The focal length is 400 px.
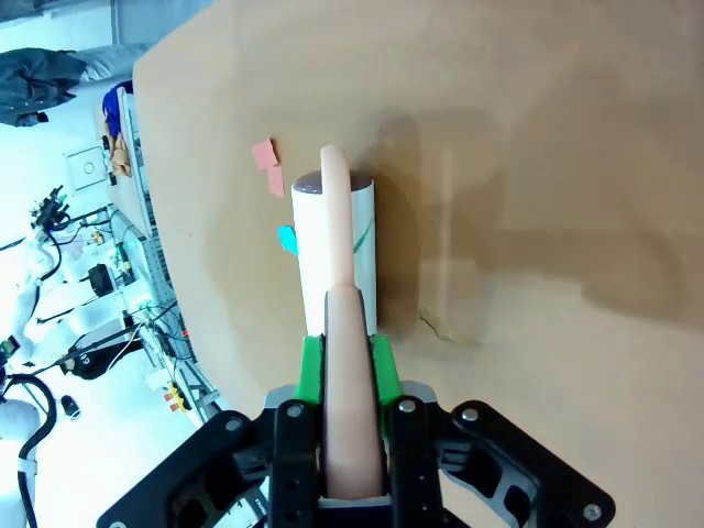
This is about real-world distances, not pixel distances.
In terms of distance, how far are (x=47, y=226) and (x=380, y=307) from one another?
1733 mm

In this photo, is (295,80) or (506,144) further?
(295,80)

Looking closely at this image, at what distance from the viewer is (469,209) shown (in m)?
0.17

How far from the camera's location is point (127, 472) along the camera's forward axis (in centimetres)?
244.1

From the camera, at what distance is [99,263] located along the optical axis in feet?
7.01

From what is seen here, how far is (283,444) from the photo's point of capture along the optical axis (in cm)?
10.0

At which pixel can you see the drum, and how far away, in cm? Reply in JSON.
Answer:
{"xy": [333, 257], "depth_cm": 17.0}

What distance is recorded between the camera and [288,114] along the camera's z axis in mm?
254

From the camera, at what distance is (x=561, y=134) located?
4.99 inches

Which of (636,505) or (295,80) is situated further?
(295,80)

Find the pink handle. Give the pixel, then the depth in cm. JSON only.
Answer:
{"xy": [342, 430], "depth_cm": 11.1}

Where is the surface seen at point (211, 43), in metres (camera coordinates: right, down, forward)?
(-0.128, -0.208, 0.309)

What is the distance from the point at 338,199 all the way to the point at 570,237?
0.310ft

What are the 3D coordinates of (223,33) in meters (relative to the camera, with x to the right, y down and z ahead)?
(-0.110, -0.203, 0.288)

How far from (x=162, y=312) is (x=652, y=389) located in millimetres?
1749

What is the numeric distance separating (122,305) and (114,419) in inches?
61.47

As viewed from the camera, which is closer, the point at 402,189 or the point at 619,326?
the point at 619,326

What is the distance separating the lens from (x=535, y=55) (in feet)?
0.40

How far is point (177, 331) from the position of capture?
5.409 feet
